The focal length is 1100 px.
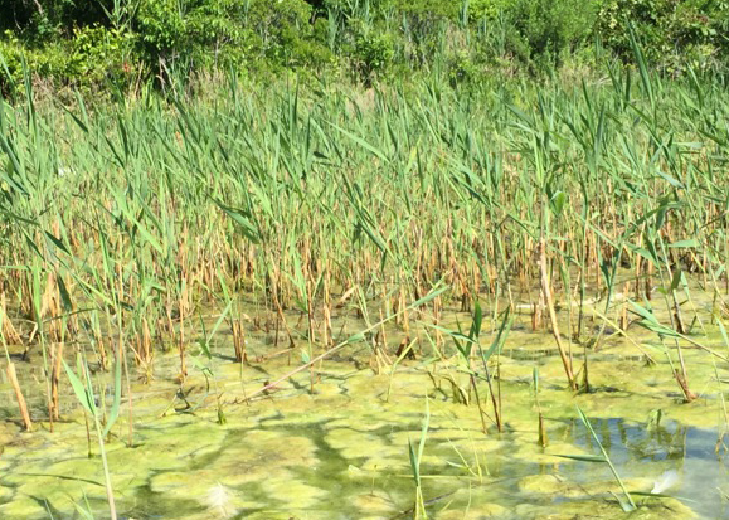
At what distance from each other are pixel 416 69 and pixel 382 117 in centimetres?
168

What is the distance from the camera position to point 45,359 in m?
3.33

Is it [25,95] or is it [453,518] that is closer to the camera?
[453,518]

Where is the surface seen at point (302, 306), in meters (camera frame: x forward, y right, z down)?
(4.25, -0.24, 0.18)

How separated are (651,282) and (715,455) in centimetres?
196

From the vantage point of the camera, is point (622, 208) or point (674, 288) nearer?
point (674, 288)

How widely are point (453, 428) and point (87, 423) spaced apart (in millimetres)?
995

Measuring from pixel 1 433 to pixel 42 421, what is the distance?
14 centimetres

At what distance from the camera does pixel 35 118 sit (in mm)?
3997

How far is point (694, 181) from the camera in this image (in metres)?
4.22

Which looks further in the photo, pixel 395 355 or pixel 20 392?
pixel 395 355

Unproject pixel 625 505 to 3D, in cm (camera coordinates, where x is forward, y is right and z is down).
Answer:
(241, 57, 54)

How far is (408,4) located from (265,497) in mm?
11701

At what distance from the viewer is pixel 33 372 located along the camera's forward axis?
3.69m

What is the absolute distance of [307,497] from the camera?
8.41 feet

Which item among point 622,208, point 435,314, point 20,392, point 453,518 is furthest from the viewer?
point 622,208

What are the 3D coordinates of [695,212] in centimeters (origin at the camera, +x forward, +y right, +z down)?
(405, 119, -17)

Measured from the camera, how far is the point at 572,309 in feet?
14.0

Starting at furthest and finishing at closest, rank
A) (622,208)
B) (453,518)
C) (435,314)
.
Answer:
1. (622,208)
2. (435,314)
3. (453,518)

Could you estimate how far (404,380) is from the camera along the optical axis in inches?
138

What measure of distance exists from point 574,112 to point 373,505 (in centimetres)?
233

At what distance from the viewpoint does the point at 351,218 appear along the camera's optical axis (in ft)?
13.7

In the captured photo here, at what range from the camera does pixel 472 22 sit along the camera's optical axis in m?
13.4
